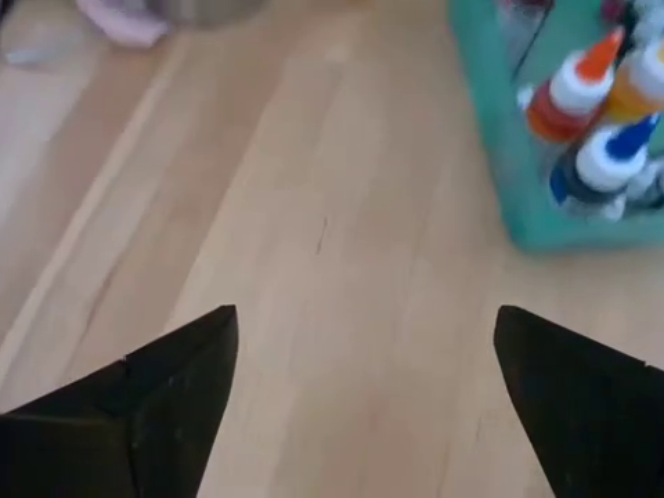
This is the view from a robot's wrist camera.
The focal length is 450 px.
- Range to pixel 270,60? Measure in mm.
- 350 mm
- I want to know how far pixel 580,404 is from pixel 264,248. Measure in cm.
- 23.7 cm
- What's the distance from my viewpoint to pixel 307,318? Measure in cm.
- 27.9 cm
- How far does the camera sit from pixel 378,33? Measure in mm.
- 358 mm
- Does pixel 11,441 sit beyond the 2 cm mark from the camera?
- yep
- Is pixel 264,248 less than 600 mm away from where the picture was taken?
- yep
